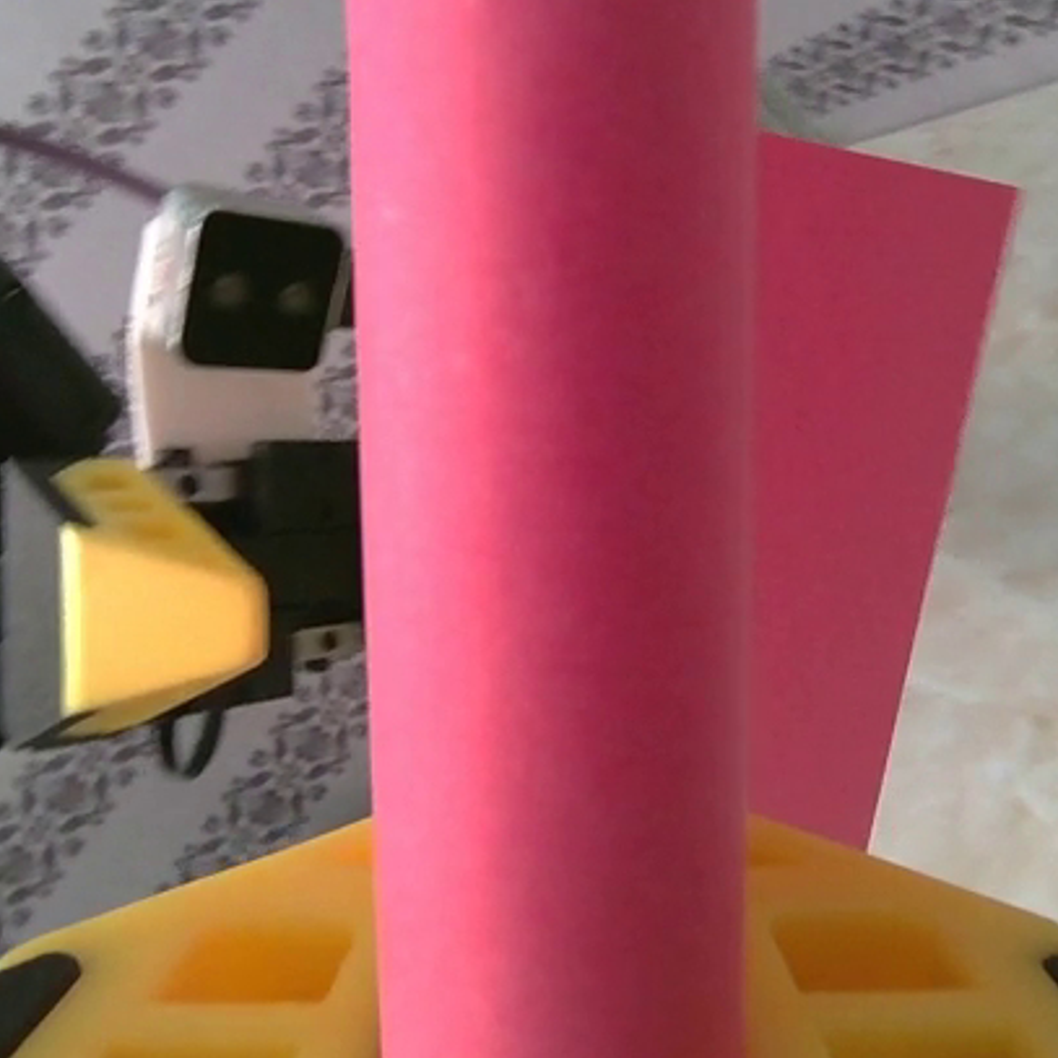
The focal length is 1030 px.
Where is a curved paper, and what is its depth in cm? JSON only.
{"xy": [560, 477], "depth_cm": 4.9}
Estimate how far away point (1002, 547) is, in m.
0.479
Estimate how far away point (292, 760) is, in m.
0.800
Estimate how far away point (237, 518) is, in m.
0.252
